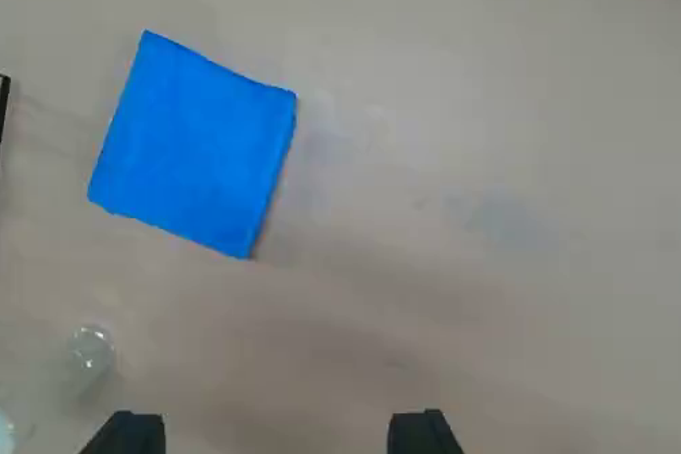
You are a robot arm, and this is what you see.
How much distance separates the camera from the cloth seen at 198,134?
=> 0.542 m.
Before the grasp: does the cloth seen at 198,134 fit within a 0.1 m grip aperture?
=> Nope.
